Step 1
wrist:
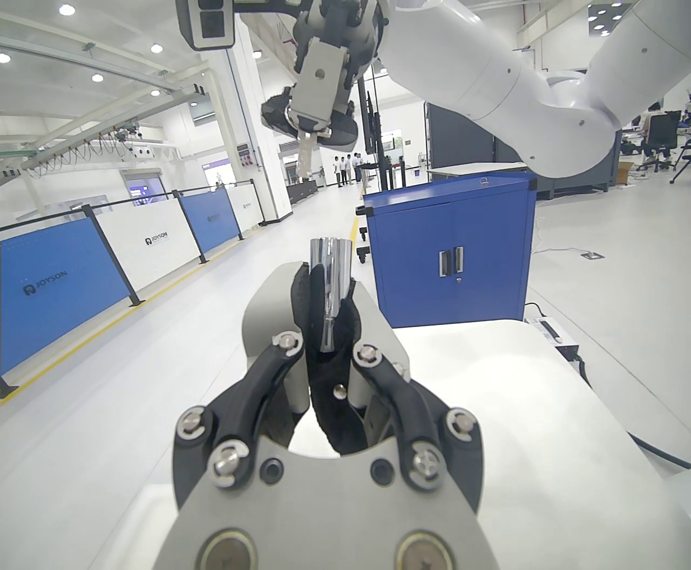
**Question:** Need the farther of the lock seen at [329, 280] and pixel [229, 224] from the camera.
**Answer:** pixel [229, 224]

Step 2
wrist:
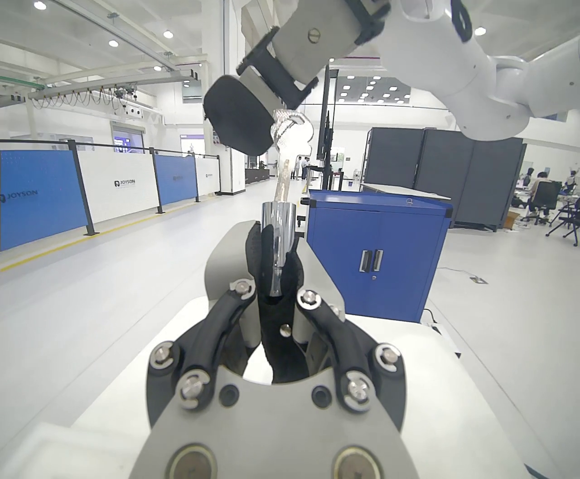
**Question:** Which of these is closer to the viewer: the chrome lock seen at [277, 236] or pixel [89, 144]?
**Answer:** the chrome lock seen at [277, 236]

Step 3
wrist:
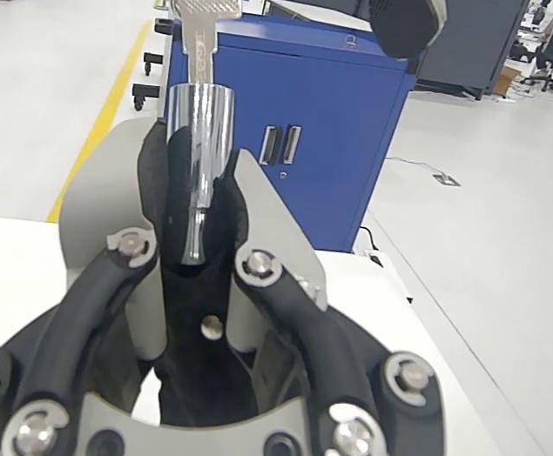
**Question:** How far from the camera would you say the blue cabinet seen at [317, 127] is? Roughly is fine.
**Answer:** about 4 feet

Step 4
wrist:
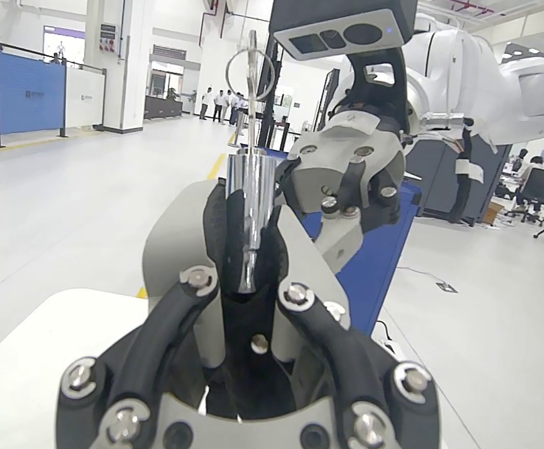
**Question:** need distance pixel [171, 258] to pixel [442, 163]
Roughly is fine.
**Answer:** about 16 feet

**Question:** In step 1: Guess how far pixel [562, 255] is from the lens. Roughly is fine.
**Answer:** about 7 feet

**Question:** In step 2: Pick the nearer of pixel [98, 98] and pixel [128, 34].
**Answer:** pixel [128, 34]

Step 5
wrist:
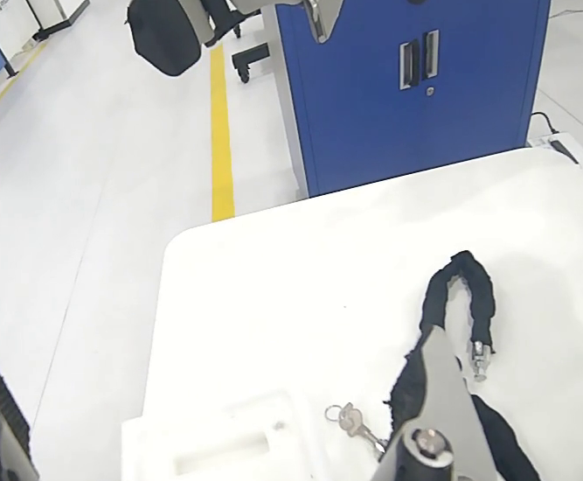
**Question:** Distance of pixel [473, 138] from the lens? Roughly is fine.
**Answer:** about 4 feet

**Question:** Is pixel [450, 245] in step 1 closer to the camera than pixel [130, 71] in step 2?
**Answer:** yes

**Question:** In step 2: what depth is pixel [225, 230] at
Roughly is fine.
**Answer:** about 10 feet

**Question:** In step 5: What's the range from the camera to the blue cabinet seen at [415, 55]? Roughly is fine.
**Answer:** about 4 feet

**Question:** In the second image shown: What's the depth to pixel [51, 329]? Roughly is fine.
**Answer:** about 4 feet

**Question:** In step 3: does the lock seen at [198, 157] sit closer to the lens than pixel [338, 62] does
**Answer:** yes

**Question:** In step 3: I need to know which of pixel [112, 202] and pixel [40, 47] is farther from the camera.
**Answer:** pixel [40, 47]

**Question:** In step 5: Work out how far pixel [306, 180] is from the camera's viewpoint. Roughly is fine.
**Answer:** about 4 feet

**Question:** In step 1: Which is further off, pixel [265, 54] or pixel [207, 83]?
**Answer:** pixel [265, 54]

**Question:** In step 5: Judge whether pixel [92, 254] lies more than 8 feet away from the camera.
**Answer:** no

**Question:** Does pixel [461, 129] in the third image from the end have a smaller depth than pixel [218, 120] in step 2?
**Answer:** no

